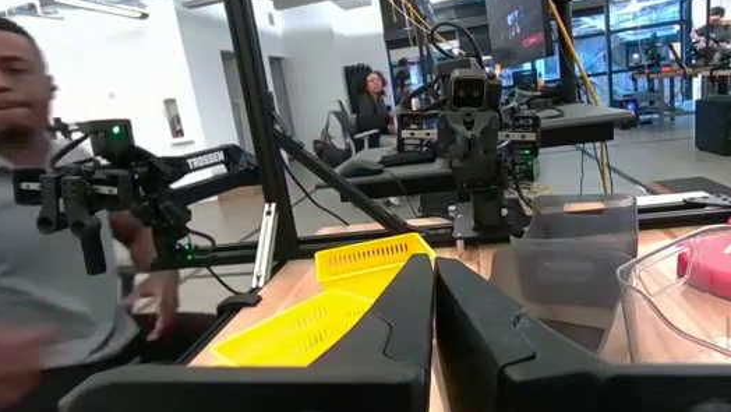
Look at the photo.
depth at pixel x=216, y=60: 532 centimetres.
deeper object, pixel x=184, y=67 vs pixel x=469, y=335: Pixel x=184, y=67.
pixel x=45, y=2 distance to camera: 450 centimetres.
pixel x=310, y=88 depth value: 531 centimetres.
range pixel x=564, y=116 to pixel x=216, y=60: 501 centimetres.
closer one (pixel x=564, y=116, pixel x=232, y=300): Pixel x=232, y=300.
